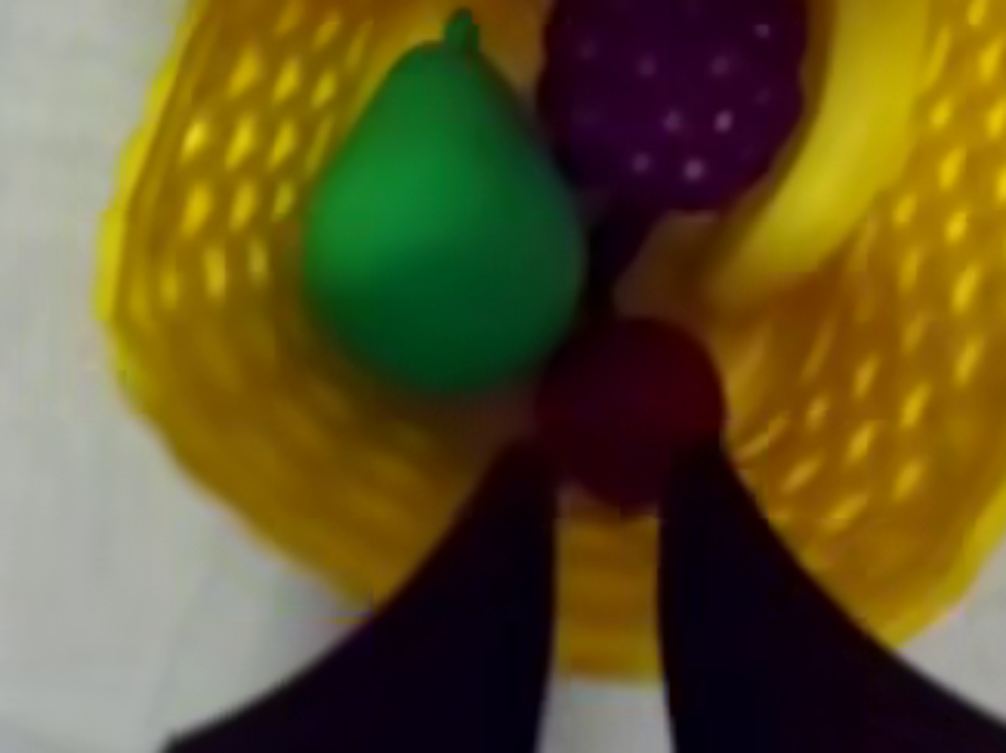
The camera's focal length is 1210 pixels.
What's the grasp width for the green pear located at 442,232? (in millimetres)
60 millimetres
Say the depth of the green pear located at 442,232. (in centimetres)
23.9 centimetres
